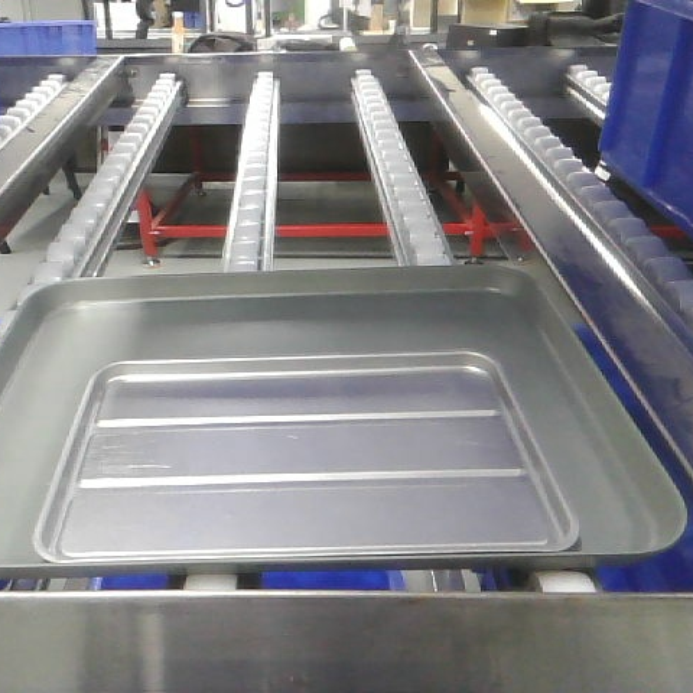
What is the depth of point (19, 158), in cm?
69.8
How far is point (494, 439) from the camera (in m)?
0.367
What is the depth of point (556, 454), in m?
0.365
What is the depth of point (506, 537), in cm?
31.5
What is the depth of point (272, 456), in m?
0.359
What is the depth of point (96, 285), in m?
0.498
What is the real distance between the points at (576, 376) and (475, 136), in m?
0.400
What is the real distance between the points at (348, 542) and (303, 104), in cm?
91.4
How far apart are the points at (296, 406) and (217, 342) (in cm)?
8.6
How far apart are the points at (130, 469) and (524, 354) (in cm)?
24.5
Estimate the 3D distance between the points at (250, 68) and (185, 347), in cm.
78.0
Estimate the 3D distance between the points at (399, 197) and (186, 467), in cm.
41.1
